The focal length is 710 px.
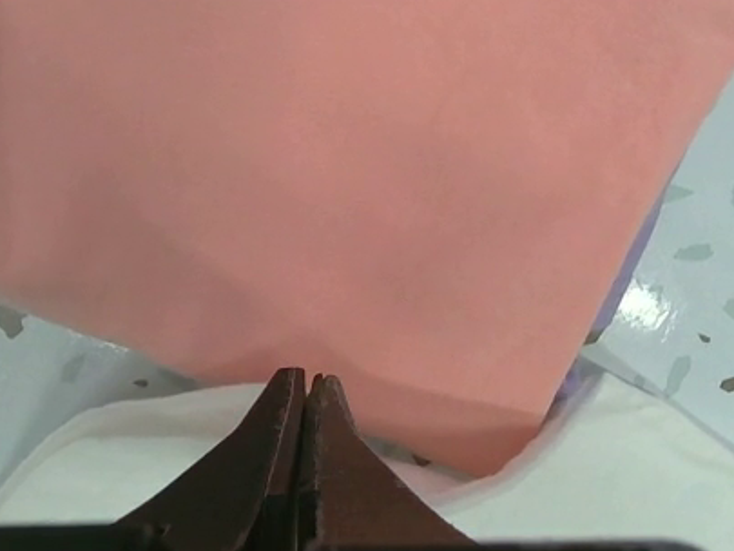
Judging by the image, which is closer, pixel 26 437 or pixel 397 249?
pixel 397 249

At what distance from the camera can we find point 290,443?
0.102 meters

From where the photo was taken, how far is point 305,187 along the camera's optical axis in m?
0.181

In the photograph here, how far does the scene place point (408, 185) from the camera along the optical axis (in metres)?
0.183

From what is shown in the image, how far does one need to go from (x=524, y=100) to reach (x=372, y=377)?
0.083 meters

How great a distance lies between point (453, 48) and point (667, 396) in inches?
6.98

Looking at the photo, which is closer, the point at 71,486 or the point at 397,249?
the point at 397,249

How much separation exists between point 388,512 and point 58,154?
13.1 cm

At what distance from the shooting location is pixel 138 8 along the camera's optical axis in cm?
16.7

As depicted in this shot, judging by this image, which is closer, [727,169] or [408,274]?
[408,274]

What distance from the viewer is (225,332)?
185mm

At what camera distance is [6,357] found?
0.252 meters

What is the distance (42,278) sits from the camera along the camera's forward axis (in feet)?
0.573

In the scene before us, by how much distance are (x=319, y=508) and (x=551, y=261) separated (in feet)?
0.428

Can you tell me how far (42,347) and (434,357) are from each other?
5.80 inches

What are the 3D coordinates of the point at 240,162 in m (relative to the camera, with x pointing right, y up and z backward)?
(-0.032, 0.029, -0.177)

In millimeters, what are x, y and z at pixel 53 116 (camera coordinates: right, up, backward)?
(-76, 38, -167)

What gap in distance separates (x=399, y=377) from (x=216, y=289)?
56 millimetres

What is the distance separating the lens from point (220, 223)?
7.04 inches

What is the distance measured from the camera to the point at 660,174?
7.46 inches

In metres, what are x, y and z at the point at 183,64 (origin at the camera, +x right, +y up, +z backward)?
(-0.045, 0.052, -0.171)
